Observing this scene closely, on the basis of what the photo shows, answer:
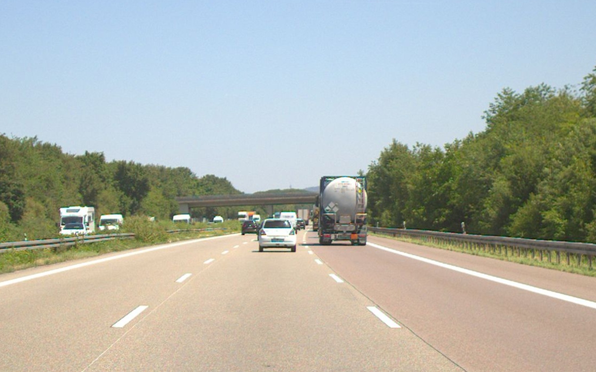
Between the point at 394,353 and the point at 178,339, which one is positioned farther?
the point at 178,339

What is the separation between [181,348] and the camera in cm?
2058

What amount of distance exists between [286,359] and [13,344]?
3597 mm

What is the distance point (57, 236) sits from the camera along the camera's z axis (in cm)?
6703

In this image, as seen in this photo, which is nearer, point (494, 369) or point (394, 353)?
point (494, 369)

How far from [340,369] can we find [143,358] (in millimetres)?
2302

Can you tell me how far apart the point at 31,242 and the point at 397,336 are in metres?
38.5

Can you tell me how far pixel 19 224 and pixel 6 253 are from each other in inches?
191

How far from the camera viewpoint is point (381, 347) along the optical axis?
21144 mm

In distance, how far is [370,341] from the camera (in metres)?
22.3

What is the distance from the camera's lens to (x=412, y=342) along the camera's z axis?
21870 mm

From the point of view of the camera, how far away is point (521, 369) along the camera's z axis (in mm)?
18236

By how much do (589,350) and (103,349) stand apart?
5442 mm

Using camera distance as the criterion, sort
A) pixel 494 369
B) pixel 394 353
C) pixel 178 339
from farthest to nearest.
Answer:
pixel 178 339 → pixel 394 353 → pixel 494 369

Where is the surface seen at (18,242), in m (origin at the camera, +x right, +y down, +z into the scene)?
(-8.77, 1.76, 57.91)

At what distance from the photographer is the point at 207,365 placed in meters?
18.4

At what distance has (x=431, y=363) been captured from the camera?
1901cm

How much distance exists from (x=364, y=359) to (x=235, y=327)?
5.55 metres

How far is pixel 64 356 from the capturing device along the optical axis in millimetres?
19302

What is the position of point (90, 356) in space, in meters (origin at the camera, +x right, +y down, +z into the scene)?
(-2.18, 1.78, 19.38)

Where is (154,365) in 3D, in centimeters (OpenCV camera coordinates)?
(-143, 178, 1842)

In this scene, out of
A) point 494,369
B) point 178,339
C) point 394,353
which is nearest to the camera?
point 494,369

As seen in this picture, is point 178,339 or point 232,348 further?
point 178,339
